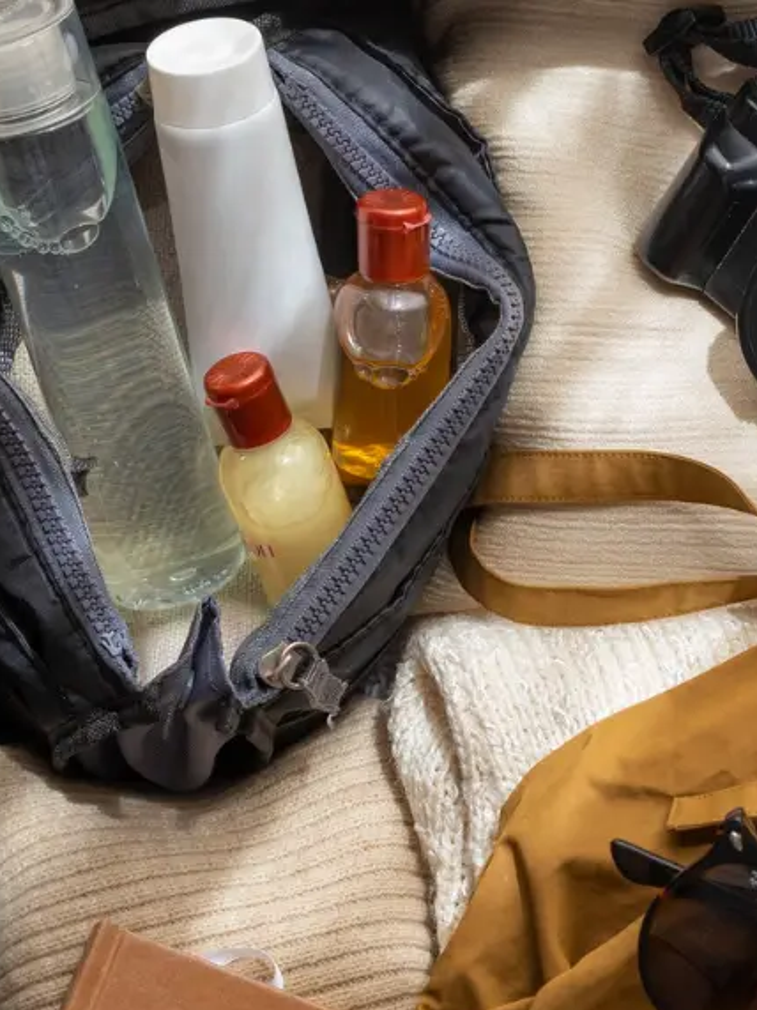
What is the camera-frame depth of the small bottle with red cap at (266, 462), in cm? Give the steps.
Edges: (224, 356), (304, 574)
Actual size across the line of sight: about 9.3 cm
Size in pixels = sqrt((304 - 224)^2 + (574 - 356)^2) = 232 px
Focal length: about 1430 px
Distance = focal length * actual size / size in pixels = 1430 * 9.3 / 232 = 57.3 cm
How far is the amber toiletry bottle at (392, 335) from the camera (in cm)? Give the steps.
Edges: (377, 188), (370, 484)
Actual size across the line of sight: about 12.0 cm
Size in pixels = sqrt((377 - 370)^2 + (484 - 188)^2) = 296 px
Distance = focal length * actual size / size in pixels = 1430 * 12.0 / 296 = 58.0 cm
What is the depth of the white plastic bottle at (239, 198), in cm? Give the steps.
Edges: (236, 17), (295, 415)
Actual size across the line of sight: about 15.8 cm
Size in pixels = sqrt((295 - 236)^2 + (415 - 17)^2) = 402 px
Distance = focal length * actual size / size in pixels = 1430 * 15.8 / 402 = 56.2 cm
